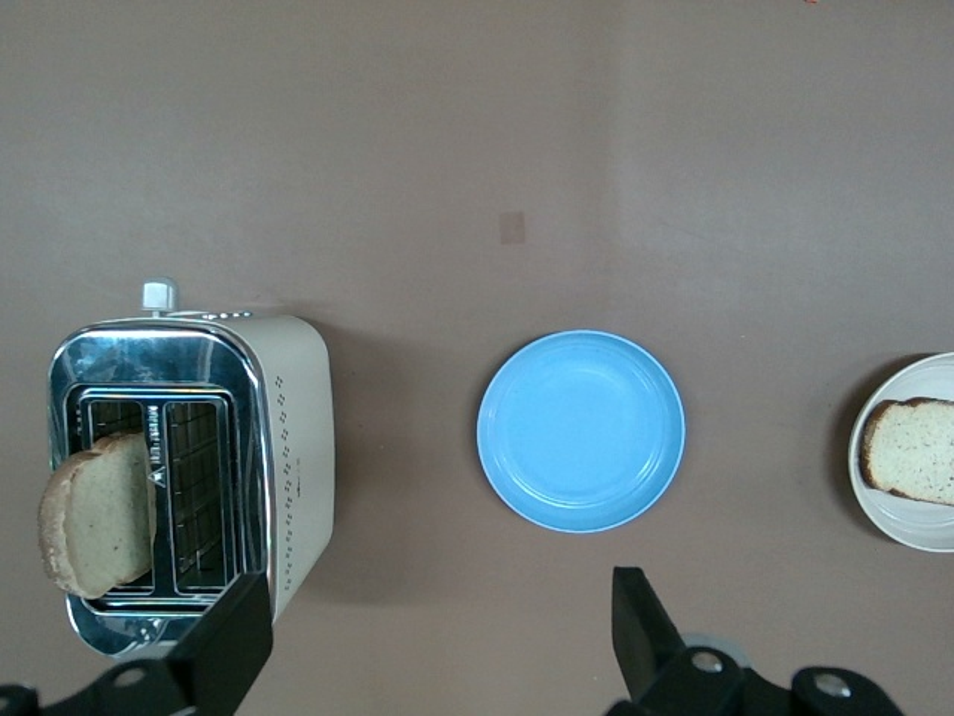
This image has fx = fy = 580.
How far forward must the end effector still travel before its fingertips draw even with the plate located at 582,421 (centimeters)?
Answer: The plate located at 582,421 is 39.9 centimeters ahead.
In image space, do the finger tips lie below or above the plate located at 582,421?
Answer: In the image, the finger tips are below the plate located at 582,421.
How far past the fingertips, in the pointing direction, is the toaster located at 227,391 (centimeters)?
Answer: Estimated 22.7 centimeters.
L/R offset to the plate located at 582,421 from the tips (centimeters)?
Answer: Around 10.7 centimeters to the right.
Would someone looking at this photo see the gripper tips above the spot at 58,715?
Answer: Yes.
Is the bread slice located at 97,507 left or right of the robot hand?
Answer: The answer is left.
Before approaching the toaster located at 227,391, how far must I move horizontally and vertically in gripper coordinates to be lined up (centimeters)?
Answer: Move the gripper 16.2 centimeters to the left and 2.4 centimeters up.
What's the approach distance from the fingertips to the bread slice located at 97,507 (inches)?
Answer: Roughly 8.2 inches ahead of the tips.
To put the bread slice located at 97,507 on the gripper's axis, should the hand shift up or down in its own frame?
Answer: Move down.
